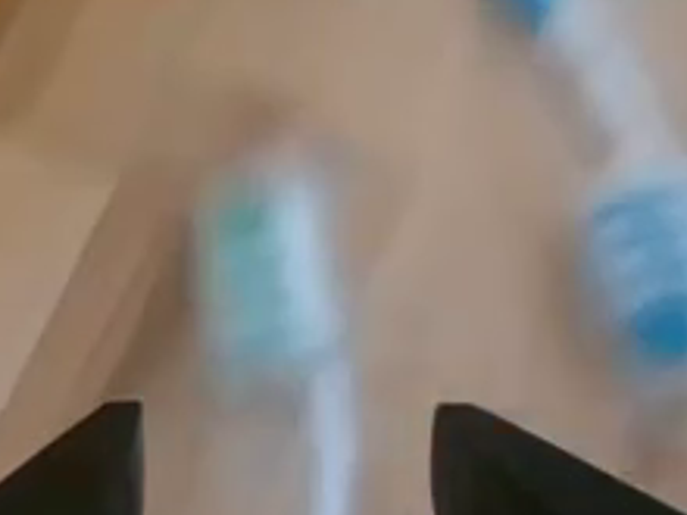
the spot at [310, 229] z distance from camera (m) = 0.170
the spot at [588, 379] distance from lens (m) = 0.169
distance camera to the spot at [73, 341] (m) = 0.157
the spot at [248, 113] depth (m) = 0.177
viewer distance to the spot at [407, 39] (m) = 0.188
true distance the spot at [407, 39] to the spot at [73, 341] (m) = 0.082
